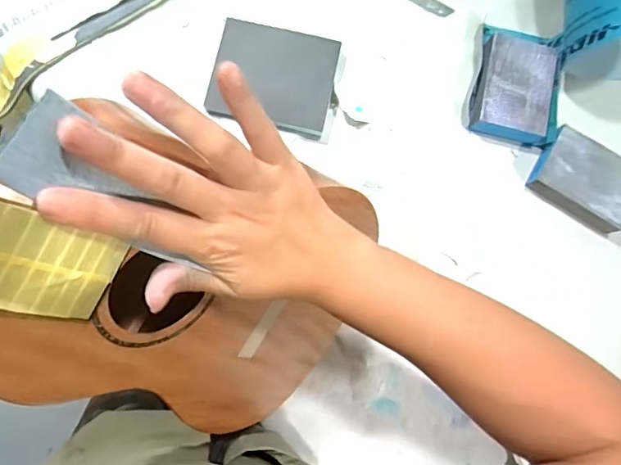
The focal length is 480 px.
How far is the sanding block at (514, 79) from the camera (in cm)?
49.9
